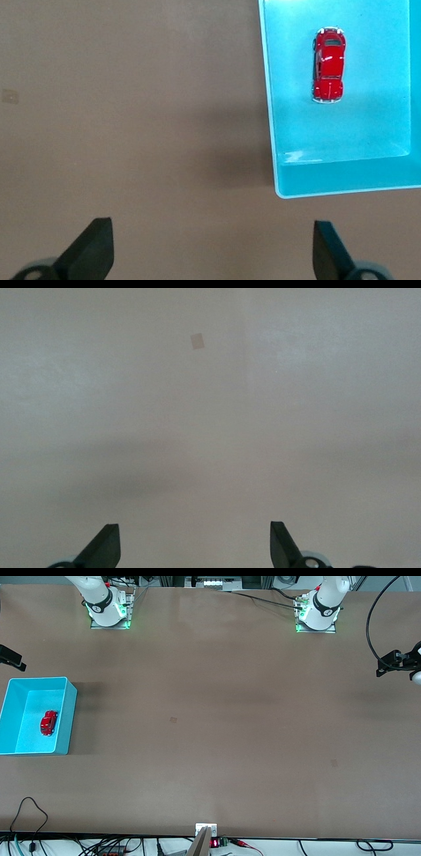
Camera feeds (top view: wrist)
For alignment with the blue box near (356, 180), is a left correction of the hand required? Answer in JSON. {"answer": false}
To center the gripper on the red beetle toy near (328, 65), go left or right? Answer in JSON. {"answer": "right"}
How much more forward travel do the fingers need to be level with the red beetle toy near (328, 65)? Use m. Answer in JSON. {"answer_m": 0.349}
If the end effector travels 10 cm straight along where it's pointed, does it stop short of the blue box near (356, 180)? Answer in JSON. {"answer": true}
